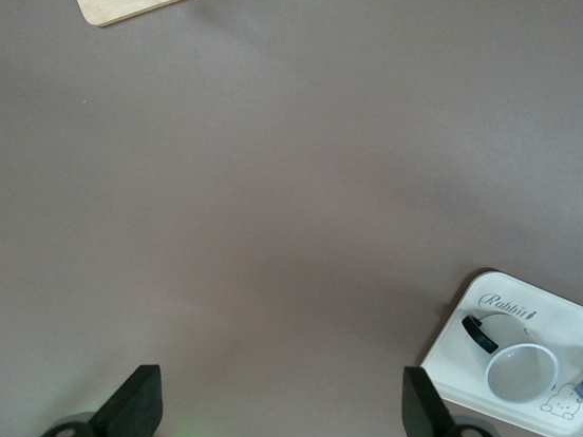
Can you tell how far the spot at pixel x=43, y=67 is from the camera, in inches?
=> approx. 20.7 inches
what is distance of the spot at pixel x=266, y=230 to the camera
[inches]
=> approx. 22.3 inches
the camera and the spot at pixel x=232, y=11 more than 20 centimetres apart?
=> yes
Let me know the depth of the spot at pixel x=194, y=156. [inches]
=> approx. 21.5 inches
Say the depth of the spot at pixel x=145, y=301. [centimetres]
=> approx. 61.0 centimetres
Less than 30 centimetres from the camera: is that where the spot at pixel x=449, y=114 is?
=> no
